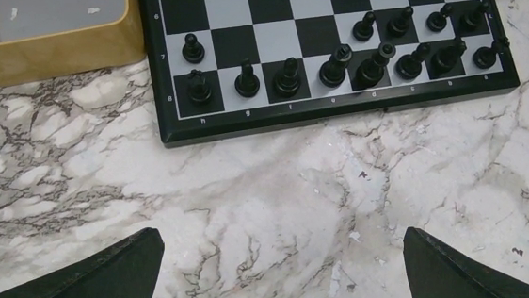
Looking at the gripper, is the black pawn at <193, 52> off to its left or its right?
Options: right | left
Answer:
left
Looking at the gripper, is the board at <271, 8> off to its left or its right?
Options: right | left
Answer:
left
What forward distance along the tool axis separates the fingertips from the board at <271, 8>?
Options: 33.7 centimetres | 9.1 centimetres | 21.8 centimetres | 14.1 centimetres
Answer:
21.8 centimetres
